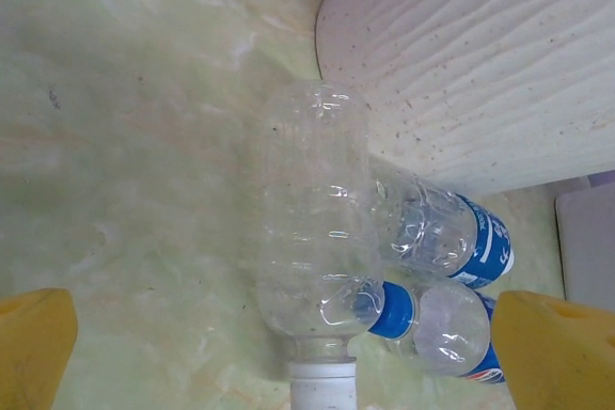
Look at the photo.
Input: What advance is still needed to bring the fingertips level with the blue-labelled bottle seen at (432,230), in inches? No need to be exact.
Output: 5in.
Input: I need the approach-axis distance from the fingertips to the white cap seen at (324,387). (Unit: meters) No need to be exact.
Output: The white cap seen at (324,387) is 0.04m ahead.
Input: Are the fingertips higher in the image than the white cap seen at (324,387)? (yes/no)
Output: Yes.
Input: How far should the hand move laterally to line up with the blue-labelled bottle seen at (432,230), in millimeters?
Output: 87mm to the right.
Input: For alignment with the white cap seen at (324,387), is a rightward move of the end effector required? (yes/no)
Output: Yes.
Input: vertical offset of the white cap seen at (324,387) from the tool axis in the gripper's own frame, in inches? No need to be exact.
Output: It's 4in down.
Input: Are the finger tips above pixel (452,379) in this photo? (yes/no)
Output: Yes.
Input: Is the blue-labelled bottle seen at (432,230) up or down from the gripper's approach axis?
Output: It's down in the gripper's frame.
